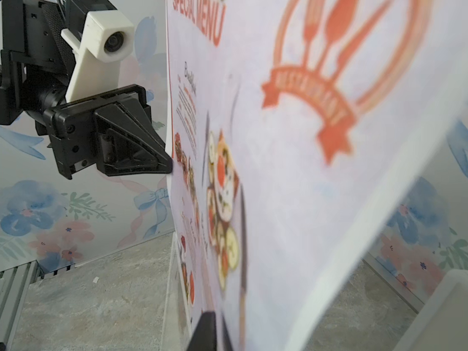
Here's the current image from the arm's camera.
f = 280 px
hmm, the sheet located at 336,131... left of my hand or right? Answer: right
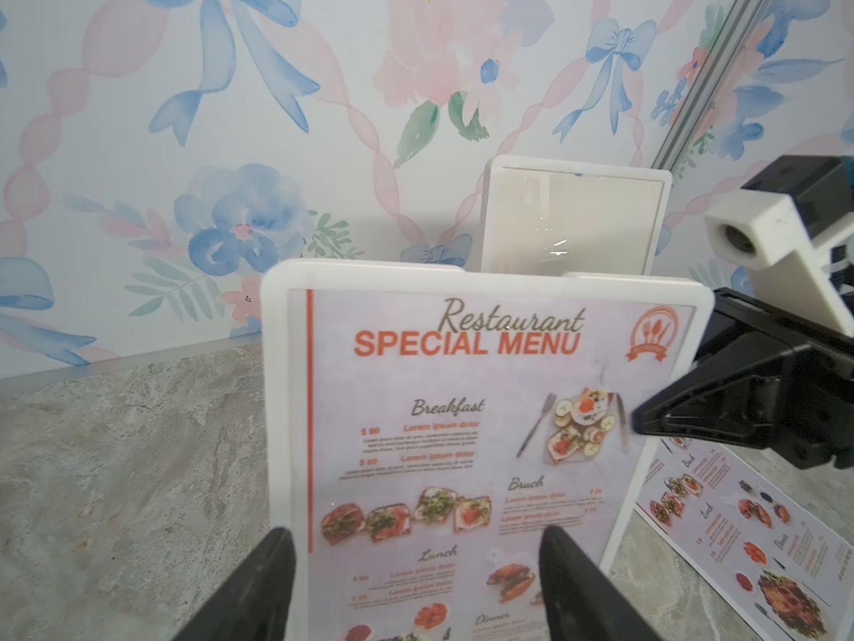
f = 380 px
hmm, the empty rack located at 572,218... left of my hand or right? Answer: right
